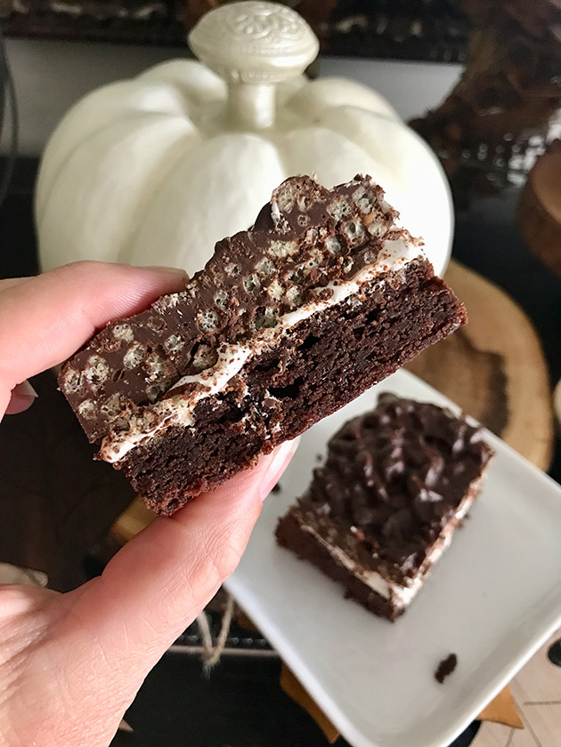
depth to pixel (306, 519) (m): 0.204
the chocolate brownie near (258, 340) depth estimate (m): 0.147
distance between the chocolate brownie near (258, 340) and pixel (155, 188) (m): 0.076
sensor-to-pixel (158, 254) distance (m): 0.198
